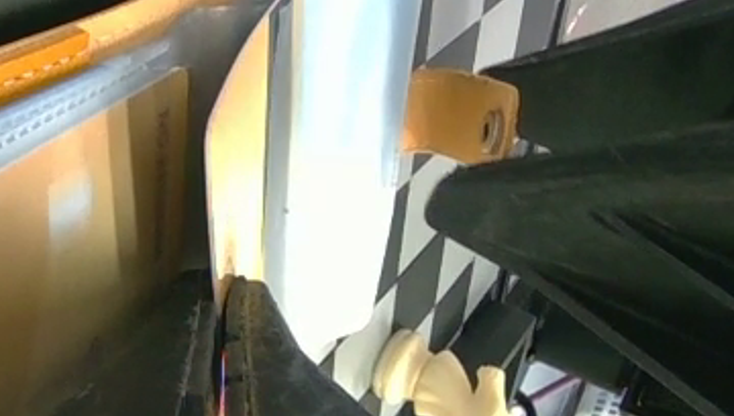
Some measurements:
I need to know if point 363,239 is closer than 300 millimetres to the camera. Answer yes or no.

yes

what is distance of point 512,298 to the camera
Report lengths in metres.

about 0.477 metres

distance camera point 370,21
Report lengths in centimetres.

about 17.3 centimetres

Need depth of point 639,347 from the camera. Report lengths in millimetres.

about 191 millimetres

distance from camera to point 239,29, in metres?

about 0.135 metres

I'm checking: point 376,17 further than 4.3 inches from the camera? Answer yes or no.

yes

